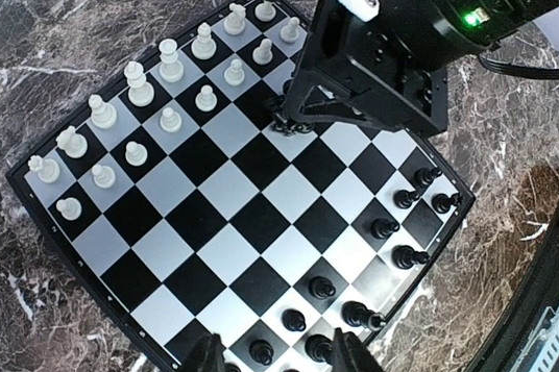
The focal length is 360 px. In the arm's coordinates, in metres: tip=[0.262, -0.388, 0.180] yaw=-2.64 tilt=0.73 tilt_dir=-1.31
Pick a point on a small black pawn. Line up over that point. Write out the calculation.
Small black pawn: pixel (293, 319)
Where the gripper would land: (232, 300)
Gap right in the image ≈ 0.041 m
Gap up in the image ≈ -0.015 m
Image right, in the arm's axes = (cos(yaw), sin(yaw)) = (cos(-2.64), sin(-2.64)) = (-0.877, -0.481)
Image up, in the arm's axes = (-sin(yaw), cos(yaw)) = (0.481, -0.877)
Move = gap right × image right + gap up × image up = 0.041 × (-0.877, -0.481) + (-0.015) × (0.481, -0.877) = (-0.043, -0.007) m
New position = tip + move = (0.262, -0.388) + (-0.043, -0.007) = (0.219, -0.395) m
Distance to move = √((-0.043)² + (-0.007)²) = 0.044 m
Already lined up (within 0.02 m)? 0.044 ≥ 0.02, so no
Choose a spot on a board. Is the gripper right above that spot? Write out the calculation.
Board: pixel (208, 239)
Where the gripper would land: (232, 300)
Gap right in the image ≈ -0.017 m
Gap up in the image ≈ 0.042 m
Image right, in the arm's axes = (cos(yaw), sin(yaw)) = (cos(-2.64), sin(-2.64)) = (-0.877, -0.481)
Image up, in the arm's axes = (-sin(yaw), cos(yaw)) = (0.481, -0.877)
Move = gap right × image right + gap up × image up = -0.017 × (-0.877, -0.481) + 0.042 × (0.481, -0.877) = (0.035, -0.029) m
New position = tip + move = (0.262, -0.388) + (0.035, -0.029) = (0.297, -0.417) m
Distance to move = √(0.035² + (-0.029)²) = 0.045 m
Lined up (within 0.02 m)? 0.045 ≥ 0.02, so no
